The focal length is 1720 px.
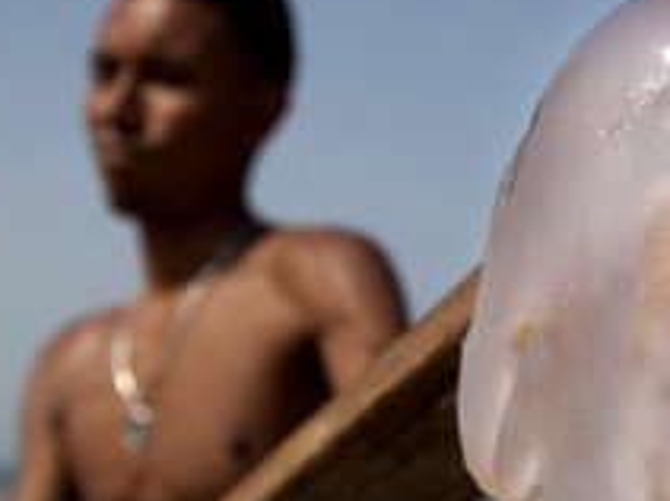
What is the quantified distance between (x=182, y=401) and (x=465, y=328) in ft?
5.10

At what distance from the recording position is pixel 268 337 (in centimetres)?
255

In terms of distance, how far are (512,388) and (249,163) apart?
6.45 feet

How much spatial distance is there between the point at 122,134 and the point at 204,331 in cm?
33

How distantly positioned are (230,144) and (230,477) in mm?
531

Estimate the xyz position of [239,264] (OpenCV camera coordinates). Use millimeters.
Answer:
(-149, 22, 2711)

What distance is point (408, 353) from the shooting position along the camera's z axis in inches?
49.8

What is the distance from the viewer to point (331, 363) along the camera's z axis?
2465 millimetres

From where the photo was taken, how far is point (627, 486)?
793mm

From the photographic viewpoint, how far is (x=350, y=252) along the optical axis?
2.49 meters

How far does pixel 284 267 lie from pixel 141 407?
331mm

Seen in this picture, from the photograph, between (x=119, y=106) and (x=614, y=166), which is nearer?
(x=614, y=166)

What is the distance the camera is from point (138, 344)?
110 inches

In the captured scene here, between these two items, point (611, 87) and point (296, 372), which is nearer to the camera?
point (611, 87)

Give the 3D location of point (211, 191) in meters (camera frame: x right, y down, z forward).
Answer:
(-0.20, -0.09, 2.75)

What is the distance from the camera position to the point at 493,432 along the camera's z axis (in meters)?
0.87

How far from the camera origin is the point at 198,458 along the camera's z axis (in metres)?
2.58

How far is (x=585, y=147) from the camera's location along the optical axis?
2.76ft

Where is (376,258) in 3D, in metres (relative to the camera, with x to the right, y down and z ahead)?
(0.06, 0.01, 2.49)

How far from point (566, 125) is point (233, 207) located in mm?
1956
